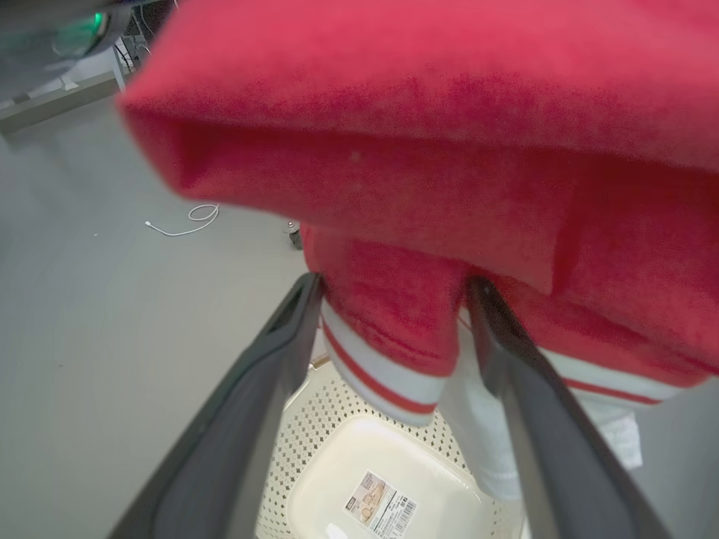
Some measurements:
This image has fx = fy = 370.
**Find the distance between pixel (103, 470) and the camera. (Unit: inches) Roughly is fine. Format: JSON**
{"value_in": 23}

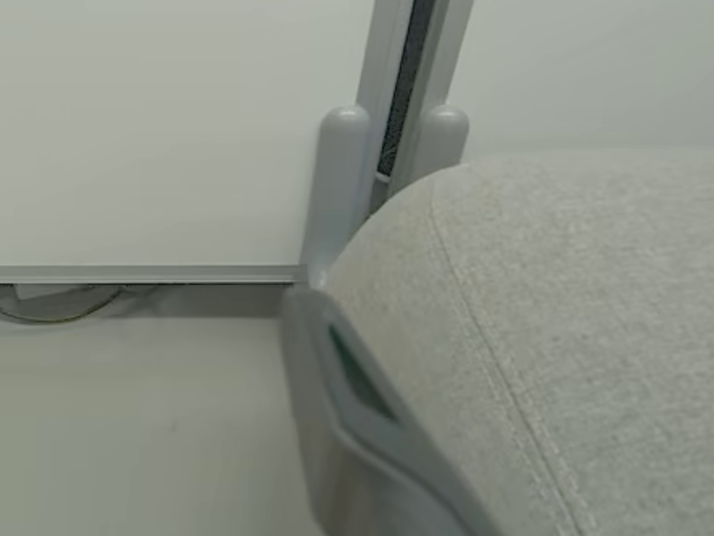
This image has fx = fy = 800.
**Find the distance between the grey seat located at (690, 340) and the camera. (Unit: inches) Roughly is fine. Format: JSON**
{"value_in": 11}

